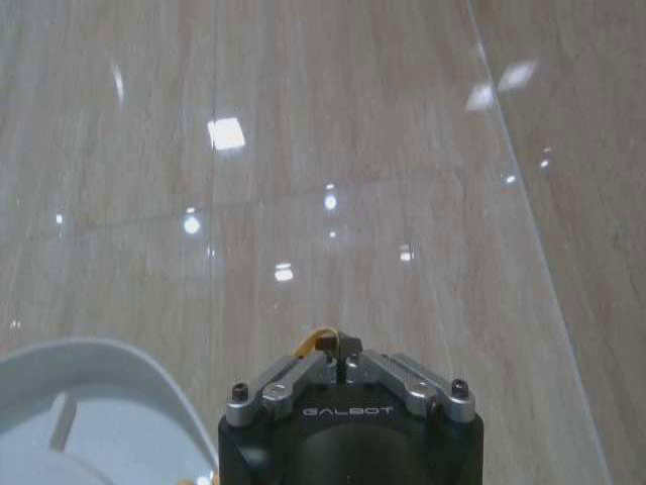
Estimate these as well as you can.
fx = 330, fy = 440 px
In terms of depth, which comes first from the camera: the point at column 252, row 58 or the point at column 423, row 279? The point at column 423, row 279 is nearer the lens.
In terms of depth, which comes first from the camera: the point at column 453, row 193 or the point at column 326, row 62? The point at column 453, row 193 is nearer the lens.
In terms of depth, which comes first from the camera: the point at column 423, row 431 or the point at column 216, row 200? The point at column 423, row 431 is nearer the lens.
